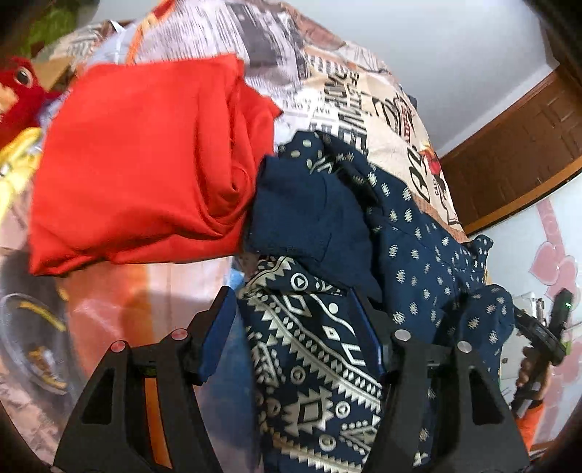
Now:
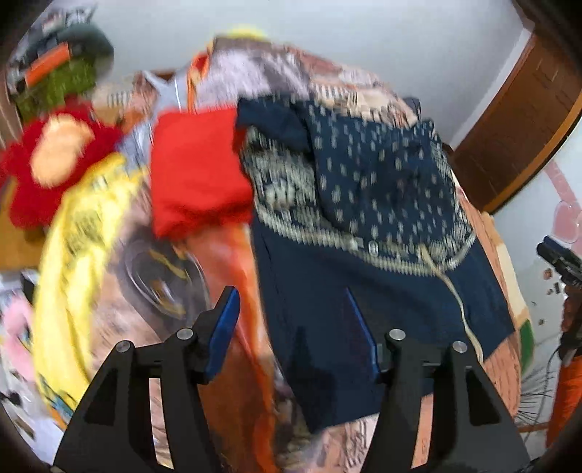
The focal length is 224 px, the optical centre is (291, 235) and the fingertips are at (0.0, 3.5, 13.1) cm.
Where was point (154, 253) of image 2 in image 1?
[30, 302]
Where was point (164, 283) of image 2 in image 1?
[46, 350]
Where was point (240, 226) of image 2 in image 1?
[143, 267]
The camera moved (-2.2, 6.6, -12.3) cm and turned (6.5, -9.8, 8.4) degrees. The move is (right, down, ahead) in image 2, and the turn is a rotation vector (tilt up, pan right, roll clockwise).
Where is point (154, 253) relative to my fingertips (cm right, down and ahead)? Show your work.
Same point in image 1: (30, 302)
Lens distortion: too large to triangulate
Depth by eye ~ 21.3 cm
Right of the camera ~ -15.1 cm
Down from the camera ~ 2.0 cm
Offset = (right, down, depth) - fingertips = (-15.1, 2.0, 21.3) - (0.0, 3.5, 13.1) = (-15.1, -1.5, 8.2) cm
Between the fingers? no
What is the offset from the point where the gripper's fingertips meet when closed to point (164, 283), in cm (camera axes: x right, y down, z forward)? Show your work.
Same point in image 1: (46, 350)
Lens distortion: too large to triangulate
Depth by eye ~ 20.3 cm
Right of the camera ~ -13.4 cm
Down from the camera ~ 5.1 cm
Offset = (right, down, depth) - fingertips = (-13.4, 5.1, 20.3) - (0.0, 3.5, 13.1) = (-13.4, 1.6, 7.2) cm
Between the fingers? no
